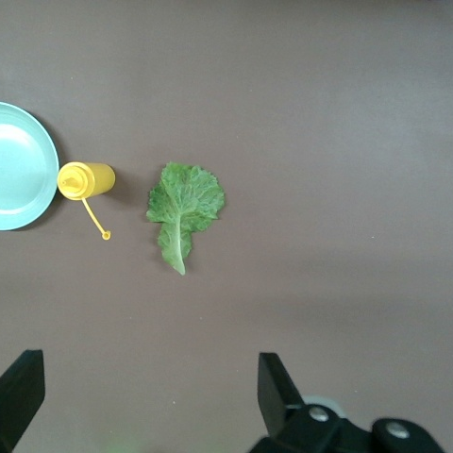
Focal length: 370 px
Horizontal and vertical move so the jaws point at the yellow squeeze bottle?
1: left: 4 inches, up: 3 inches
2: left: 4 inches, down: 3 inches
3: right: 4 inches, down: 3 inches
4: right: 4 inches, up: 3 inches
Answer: 1
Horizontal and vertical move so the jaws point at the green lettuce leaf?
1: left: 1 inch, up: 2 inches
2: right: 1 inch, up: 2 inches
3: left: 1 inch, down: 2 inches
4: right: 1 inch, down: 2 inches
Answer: 2
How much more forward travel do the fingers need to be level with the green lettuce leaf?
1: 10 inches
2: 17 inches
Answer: 2
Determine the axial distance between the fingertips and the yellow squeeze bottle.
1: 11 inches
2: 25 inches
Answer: 1
